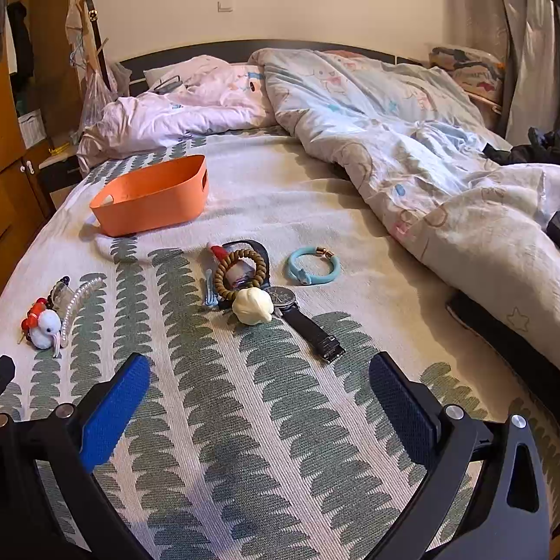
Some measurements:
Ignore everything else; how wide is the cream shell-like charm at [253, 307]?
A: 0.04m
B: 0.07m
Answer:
A
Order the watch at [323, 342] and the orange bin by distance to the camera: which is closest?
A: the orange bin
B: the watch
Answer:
B
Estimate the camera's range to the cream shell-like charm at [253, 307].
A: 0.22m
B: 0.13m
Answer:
A
